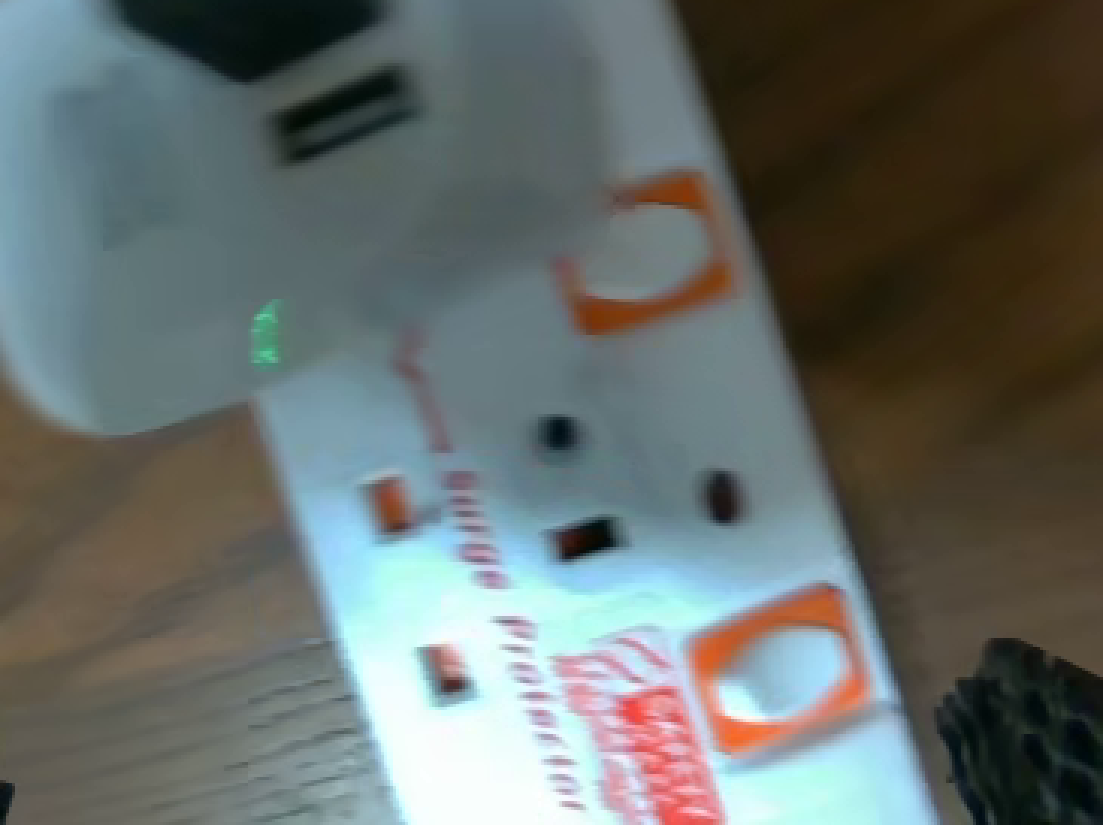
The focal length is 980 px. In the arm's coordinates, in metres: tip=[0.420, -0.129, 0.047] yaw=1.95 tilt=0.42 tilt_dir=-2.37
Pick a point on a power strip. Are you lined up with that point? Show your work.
Power strip: pixel (557, 488)
Spot straight below the gripper: (476, 661)
Gap right in the image ≈ 0.010 m
Gap up in the image ≈ 0.023 m
Image right, in the arm's axes = (cos(yaw), sin(yaw)) = (cos(1.95), sin(1.95)) = (-0.370, 0.929)
Image up, in the arm's axes = (-sin(yaw), cos(yaw)) = (-0.929, -0.370)
Move = gap right * image right + gap up * image up = 0.010 * (-0.370, 0.929) + 0.023 * (-0.929, -0.370) = (-0.025, 0.001) m
New position = tip + move = (0.420, -0.129) + (-0.025, 0.001) = (0.395, -0.128) m
Distance to move = sqrt((-0.025)^2 + 0.001^2) = 0.025 m
Lined up (within 0.02 m)? 0.025 >= 0.02, so no
